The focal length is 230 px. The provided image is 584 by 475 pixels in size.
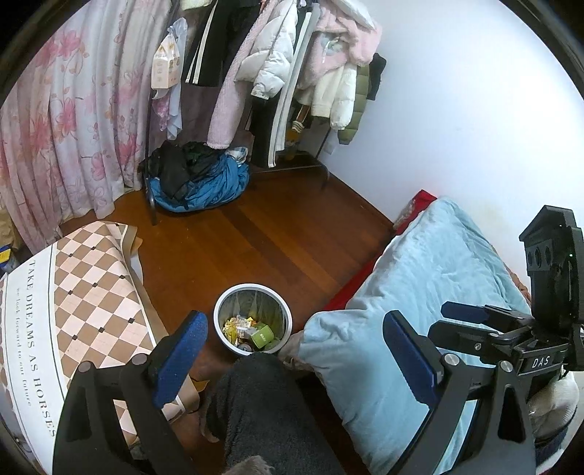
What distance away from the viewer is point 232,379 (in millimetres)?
371

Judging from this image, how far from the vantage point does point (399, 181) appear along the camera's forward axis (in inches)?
61.98

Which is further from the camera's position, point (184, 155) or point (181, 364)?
point (184, 155)

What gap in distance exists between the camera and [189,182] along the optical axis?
1.03m

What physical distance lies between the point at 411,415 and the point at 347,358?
207 mm

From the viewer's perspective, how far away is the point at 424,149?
4.312ft

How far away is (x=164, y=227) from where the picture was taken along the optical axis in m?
1.08

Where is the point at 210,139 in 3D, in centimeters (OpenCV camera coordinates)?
(-43.0, -56.1, 100.2)

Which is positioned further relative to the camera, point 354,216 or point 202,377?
point 354,216

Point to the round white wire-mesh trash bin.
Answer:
(253, 318)

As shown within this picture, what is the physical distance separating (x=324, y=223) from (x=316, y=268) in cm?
42.7

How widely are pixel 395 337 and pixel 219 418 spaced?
1.419 feet

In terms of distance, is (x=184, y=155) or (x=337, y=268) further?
(x=337, y=268)

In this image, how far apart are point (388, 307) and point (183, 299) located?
83.0 cm

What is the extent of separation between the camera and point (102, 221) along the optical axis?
49.8 centimetres

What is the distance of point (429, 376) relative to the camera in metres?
0.06

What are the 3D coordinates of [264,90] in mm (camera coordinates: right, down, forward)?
(-122, -657, 763)

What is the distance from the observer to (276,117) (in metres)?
1.03
